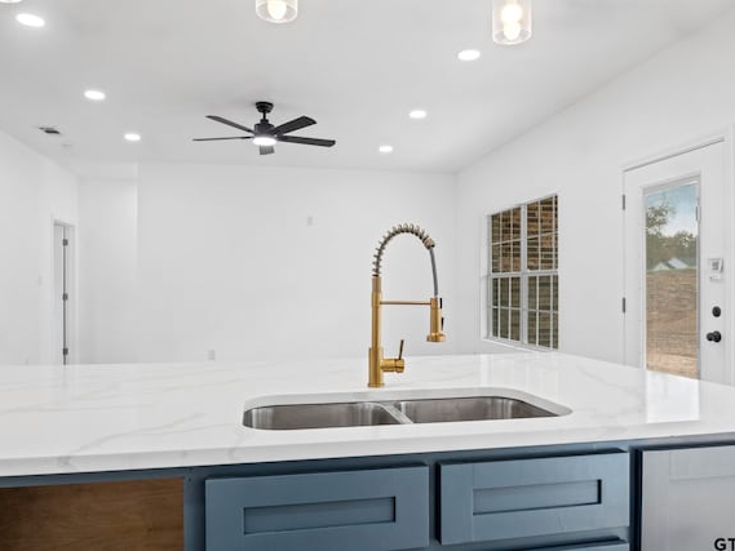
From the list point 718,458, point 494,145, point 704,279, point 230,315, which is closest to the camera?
point 718,458

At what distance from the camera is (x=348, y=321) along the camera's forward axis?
6.88m

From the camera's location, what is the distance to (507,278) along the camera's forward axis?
5.85 meters

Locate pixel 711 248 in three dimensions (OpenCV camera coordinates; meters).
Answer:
(1.86, -0.15, 3.05)

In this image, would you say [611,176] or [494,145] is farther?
[494,145]

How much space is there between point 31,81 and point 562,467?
431 cm

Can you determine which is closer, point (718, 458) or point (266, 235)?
point (718, 458)

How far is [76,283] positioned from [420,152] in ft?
15.5

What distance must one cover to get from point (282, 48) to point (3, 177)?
3435 mm

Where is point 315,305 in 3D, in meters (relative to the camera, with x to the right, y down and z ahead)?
(-0.62, 0.36, 6.83)

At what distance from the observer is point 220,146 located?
5.76 meters

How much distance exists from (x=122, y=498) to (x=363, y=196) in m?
6.13

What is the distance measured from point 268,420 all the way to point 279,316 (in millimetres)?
5420

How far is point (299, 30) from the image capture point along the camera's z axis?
3160 mm

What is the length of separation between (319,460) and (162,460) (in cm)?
25

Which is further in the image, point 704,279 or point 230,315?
point 230,315

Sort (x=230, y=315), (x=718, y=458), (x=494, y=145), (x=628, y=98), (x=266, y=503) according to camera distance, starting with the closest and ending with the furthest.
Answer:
(x=266, y=503), (x=718, y=458), (x=628, y=98), (x=494, y=145), (x=230, y=315)

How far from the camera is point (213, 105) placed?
4434 mm

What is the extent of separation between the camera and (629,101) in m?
3.71

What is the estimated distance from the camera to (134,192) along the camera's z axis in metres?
7.61

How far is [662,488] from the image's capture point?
107 centimetres

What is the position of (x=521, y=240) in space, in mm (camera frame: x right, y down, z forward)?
(1486, -337, 5456)

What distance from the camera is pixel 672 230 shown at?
11.1ft
